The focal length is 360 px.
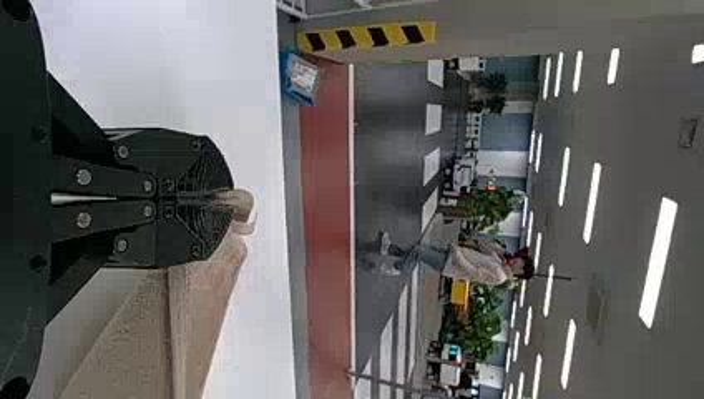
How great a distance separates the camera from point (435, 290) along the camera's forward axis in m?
8.873

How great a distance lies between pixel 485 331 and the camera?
10.111 m

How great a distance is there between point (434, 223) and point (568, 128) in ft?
11.545

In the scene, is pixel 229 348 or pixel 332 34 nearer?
pixel 229 348

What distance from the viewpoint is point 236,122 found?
1.490ft

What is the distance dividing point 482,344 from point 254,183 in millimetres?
10865

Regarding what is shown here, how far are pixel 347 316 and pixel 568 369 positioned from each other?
476.4 cm

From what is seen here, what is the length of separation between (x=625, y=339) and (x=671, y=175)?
1904 mm

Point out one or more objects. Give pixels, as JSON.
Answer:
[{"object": "towel", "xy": [195, 325]}]

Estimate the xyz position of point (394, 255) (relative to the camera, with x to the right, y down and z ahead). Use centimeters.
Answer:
(57.1, 77.5, 488.4)

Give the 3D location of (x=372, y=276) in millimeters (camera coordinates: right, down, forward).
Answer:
(232, 892, 4079)

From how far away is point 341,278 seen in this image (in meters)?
3.201

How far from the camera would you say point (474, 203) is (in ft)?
29.554

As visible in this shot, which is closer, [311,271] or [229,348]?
[229,348]

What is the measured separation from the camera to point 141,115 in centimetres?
33.0

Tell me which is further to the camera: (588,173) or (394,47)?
(588,173)

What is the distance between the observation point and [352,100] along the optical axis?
10.198 feet

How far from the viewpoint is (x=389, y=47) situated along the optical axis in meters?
2.033
